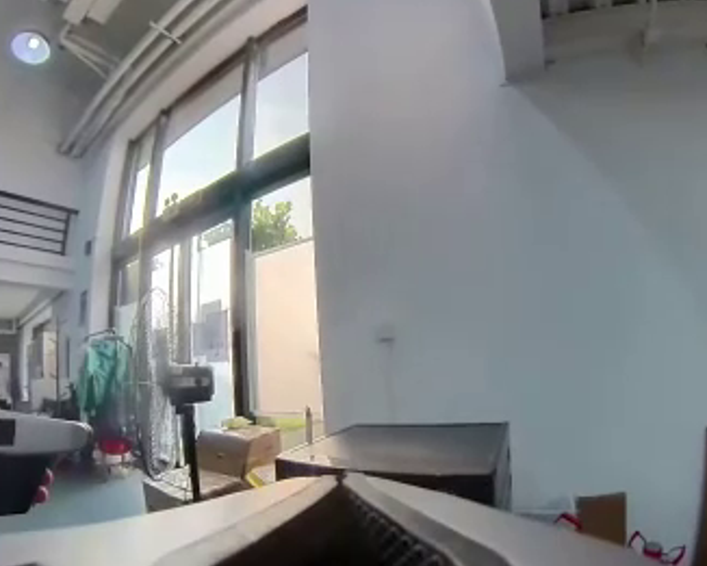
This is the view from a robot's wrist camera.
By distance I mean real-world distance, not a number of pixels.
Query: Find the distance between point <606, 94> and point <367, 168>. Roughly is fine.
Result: 1.2m
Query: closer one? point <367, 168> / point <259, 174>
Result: Point <367, 168>
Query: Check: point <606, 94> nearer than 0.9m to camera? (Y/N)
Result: N
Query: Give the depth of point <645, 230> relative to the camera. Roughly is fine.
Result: 1.1m
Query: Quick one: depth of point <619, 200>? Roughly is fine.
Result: 1.1m
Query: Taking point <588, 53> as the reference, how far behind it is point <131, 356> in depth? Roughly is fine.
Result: 1.8m
